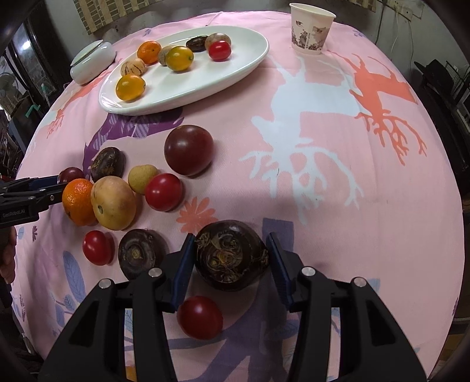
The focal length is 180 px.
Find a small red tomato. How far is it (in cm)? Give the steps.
Position in the image: (164, 191)
Edges: (152, 208), (176, 176)
Size in pixels = sqrt((176 - 152)^2 + (208 - 176)^2) = 40 px
Real size ≈ 3.1 cm
Depth = focal length * real size / size in pixels = 180 * 3.1 / 40 = 13.9 cm
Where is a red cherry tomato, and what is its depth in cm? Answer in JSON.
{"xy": [199, 317], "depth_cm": 9.0}
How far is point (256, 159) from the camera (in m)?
0.149
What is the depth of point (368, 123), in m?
0.143
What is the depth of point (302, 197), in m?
0.133
